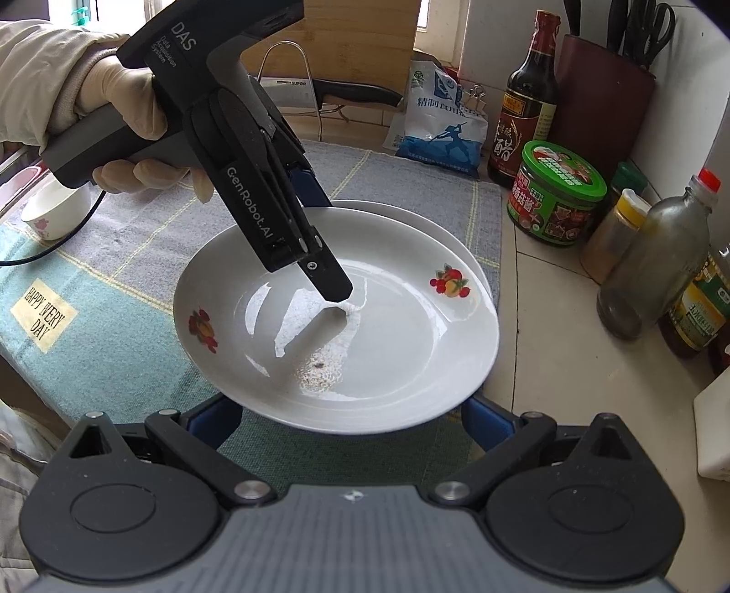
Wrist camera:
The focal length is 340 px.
**Can you tell how far pixel <463, 304> is from the camera? Tell me briefly.**
About 17.0 cm.

**Can you tell how far pixel <171, 356> is from the camera? Tell me briefly.**
About 21.5 cm.

**Can you tell how far pixel <402, 62> is from the camera? Tell me briefly.**
About 37.0 cm.

**Can you tell how far pixel <149, 316> is from the camera? Tell me briefly.**
About 23.6 cm.

**Can you tell how far pixel <453, 273> is from the camera? Tell me briefly.**
About 18.2 cm.

**Can you tell how far pixel <114, 136> is from the camera? Tell me briefly.**
About 14.0 cm.

